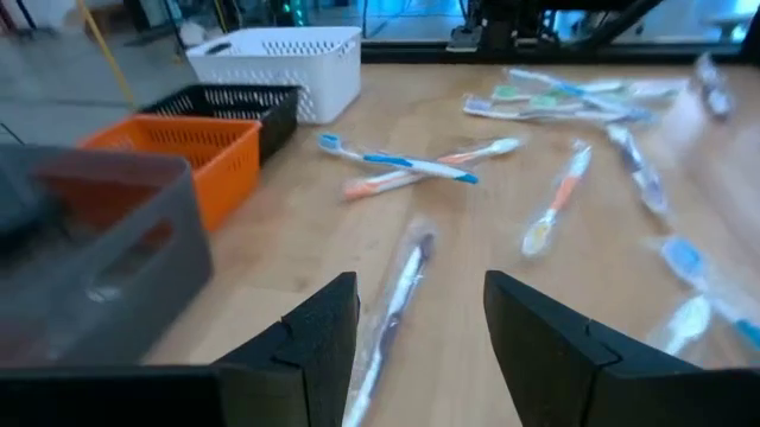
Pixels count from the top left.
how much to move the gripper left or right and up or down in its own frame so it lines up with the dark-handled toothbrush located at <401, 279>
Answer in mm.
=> right: 2 mm; down: 72 mm
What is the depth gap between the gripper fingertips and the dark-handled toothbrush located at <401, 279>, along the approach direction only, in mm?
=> 131 mm
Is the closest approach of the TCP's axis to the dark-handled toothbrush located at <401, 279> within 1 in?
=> no
